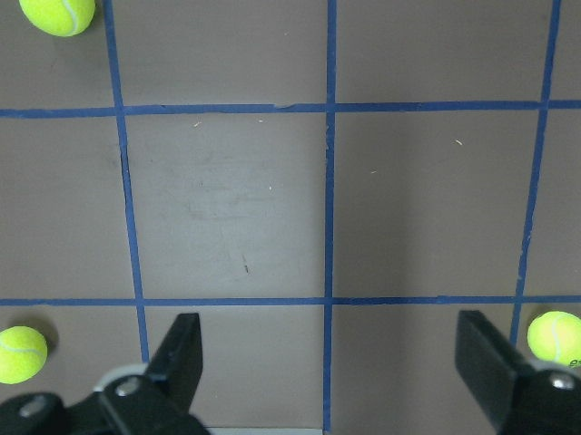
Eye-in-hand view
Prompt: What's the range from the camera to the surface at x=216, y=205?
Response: 50.8 cm

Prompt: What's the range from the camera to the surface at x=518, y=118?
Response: 47.9 cm

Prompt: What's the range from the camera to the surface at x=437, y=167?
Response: 49.4 cm

